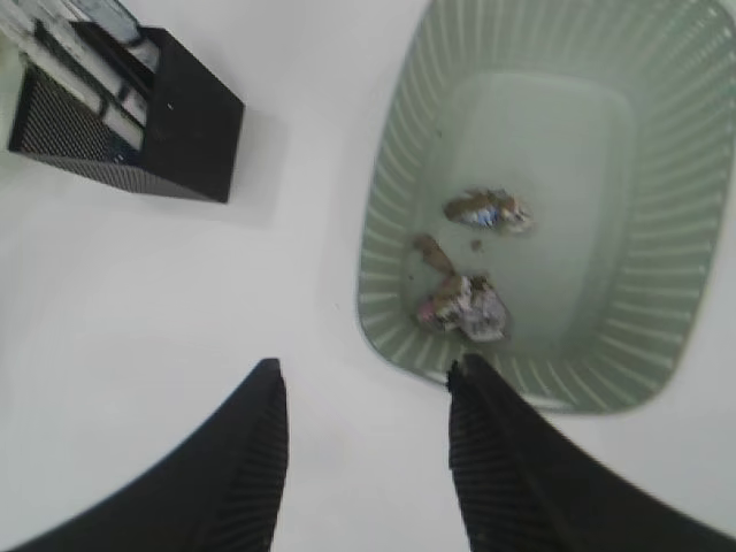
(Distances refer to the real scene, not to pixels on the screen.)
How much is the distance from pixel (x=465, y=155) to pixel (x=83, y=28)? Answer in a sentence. They're about 219 mm apart.
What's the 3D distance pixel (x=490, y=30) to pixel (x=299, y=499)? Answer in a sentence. They're about 300 mm apart.
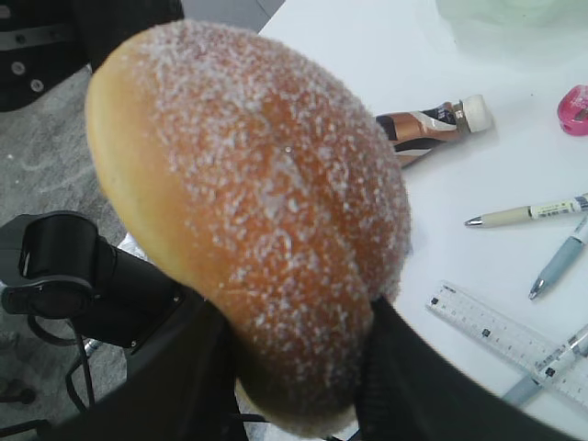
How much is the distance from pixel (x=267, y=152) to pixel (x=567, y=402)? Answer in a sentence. They're about 327 mm apart.
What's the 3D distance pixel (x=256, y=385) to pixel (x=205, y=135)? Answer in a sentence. They're about 53 mm apart.
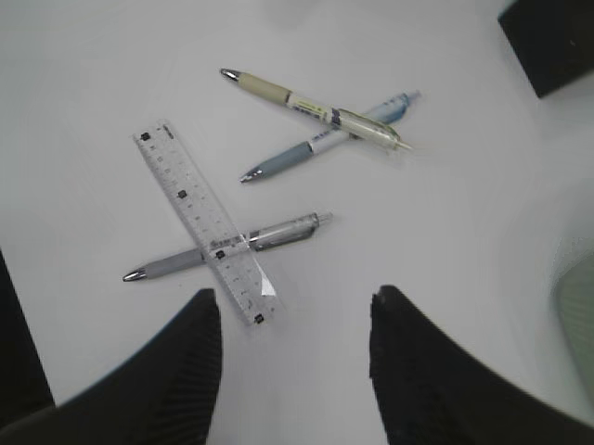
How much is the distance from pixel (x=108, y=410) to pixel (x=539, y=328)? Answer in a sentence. They're about 344 mm apart.
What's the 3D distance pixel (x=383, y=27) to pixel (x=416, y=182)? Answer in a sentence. They're about 124 mm apart.
